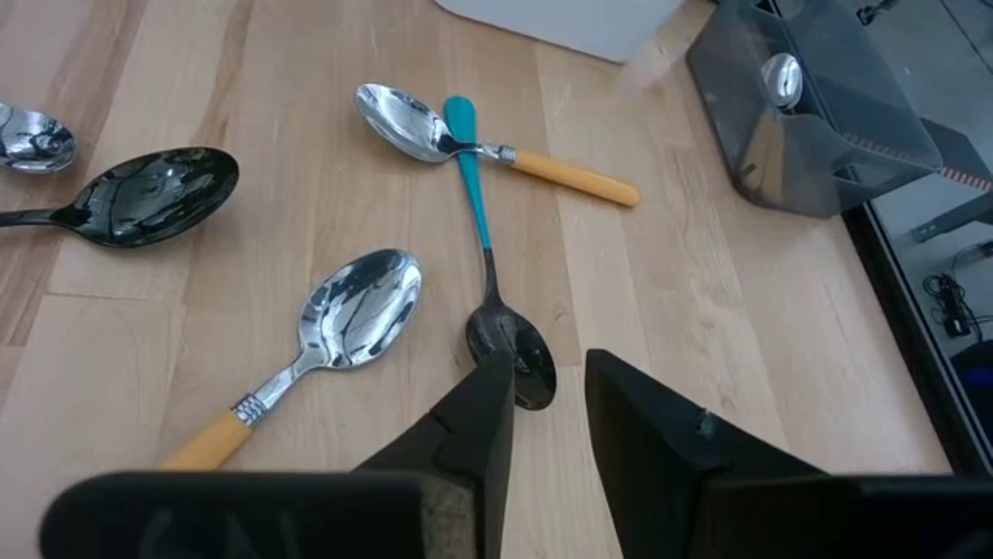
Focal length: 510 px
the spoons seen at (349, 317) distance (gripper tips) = 13 cm.
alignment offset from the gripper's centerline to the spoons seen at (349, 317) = 7 cm left; 3 cm down.
